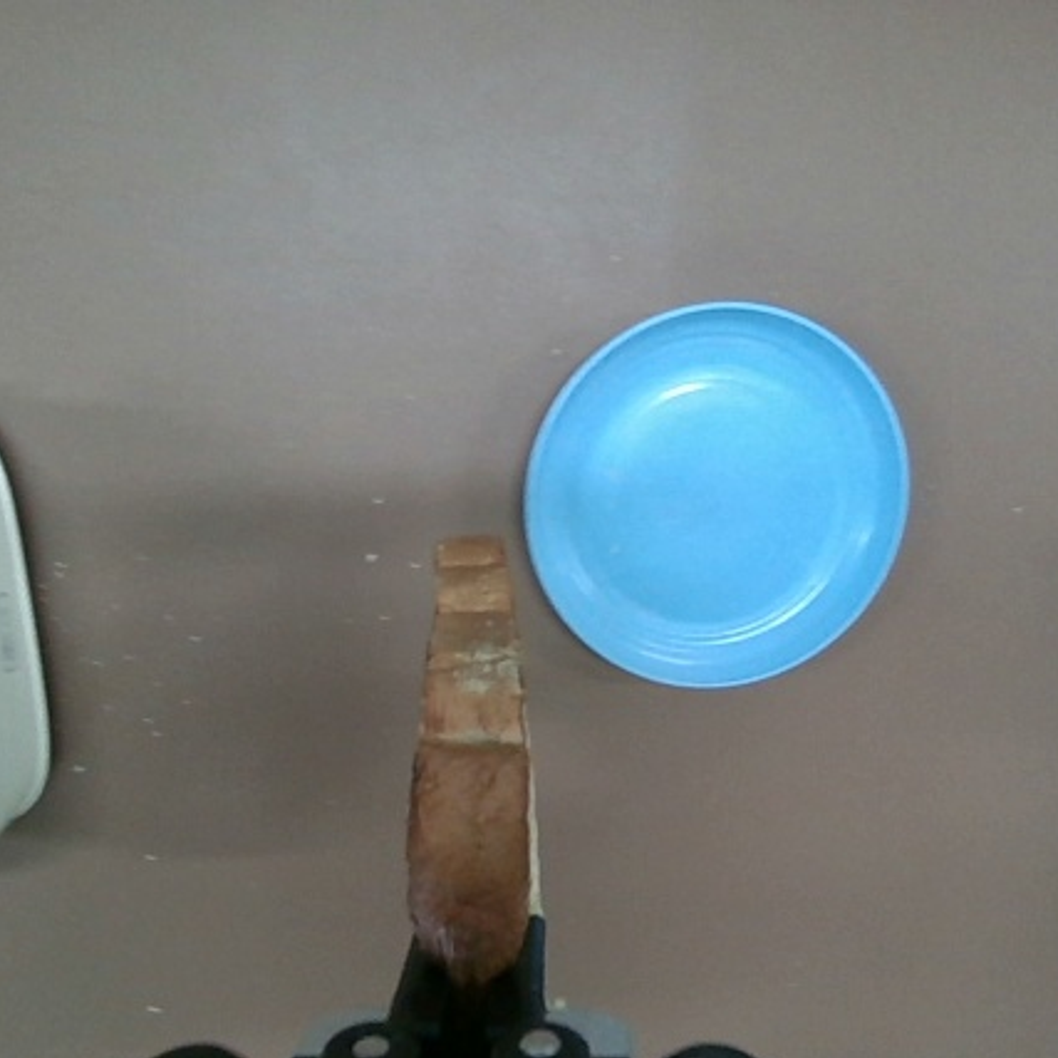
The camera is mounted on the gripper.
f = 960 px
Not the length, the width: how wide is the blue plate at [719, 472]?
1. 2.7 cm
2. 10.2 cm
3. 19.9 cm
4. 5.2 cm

3

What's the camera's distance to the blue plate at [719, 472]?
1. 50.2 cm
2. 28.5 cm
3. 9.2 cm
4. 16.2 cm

1

